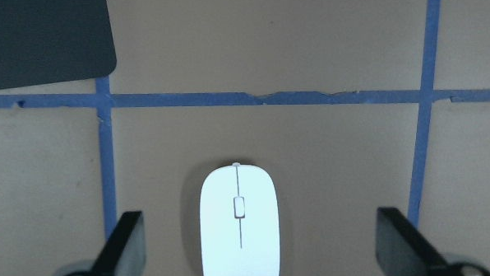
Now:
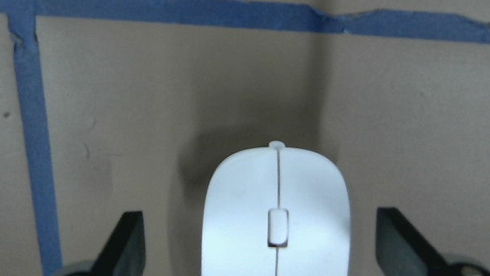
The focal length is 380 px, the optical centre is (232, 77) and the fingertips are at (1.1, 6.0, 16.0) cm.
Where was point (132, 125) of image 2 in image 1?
[160, 161]
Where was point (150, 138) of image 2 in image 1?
[170, 167]
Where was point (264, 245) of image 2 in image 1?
[232, 217]
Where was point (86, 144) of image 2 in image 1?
[134, 174]
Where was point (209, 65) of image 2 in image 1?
[198, 126]
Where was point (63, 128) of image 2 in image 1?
[123, 166]
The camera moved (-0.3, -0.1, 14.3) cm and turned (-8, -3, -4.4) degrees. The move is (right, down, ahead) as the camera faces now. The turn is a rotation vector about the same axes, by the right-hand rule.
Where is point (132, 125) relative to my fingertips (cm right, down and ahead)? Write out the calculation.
In image 1: (160, 161)
Lens distortion: small
Corrected for the turn = (160, 161) rotated by (8, 3, 4.4) degrees = (178, 101)
Parallax in x = 178 − 132 = 46 px
Pixels from centre = 178 − 232 = -54 px
Depth = (focal length × move right − pixels from centre × move ahead) ÷ parallax = (380 × (-0.3) − (-54) × 14.3) ÷ 46 = (-114 − (-772.2)) ÷ 46 = 658.2 ÷ 46 = 14.3 cm
Right of the camera = (x − centre x) × depth ÷ focal length = (132 − 232) × 14.3 ÷ 380 = -3.8 cm
Down from the camera = (y − centre y) × depth ÷ focal length = (125 − 77) × 14.3 ÷ 380 = 1.8 cm
Offset = (right, down, depth) − fingertips = (-3.8, 1.8, 14.3) − (1.1, 6.0, 16.0) = (-4.9, -4.2, -1.7) cm
Between the fingers? no
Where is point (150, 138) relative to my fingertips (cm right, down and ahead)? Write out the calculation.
In image 1: (170, 167)
Lens distortion: small
Corrected for the turn = (170, 167) rotated by (8, 3, 4.4) degrees = (187, 108)
Parallax in x = 187 − 150 = 37 px
Pixels from centre = 187 − 232 = -45 px
Depth = (focal length × move right − pixels from centre × move ahead) ÷ parallax = (380 × (-0.3) − (-45) × 14.3) ÷ 37 = (-114 − (-643.5)) ÷ 37 = 529.5 ÷ 37 = 14.3 cm
Right of the camera = (x − centre x) × depth ÷ focal length = (150 − 232) × 14.3 ÷ 380 = -3.1 cm
Down from the camera = (y − centre y) × depth ÷ focal length = (138 − 77) × 14.3 ÷ 380 = 2.3 cm
Offset = (right, down, depth) − fingertips = (-3.1, 2.3, 14.3) − (1.1, 6.0, 16.0) = (-4.2, -3.7, -1.7) cm
Between the fingers? no
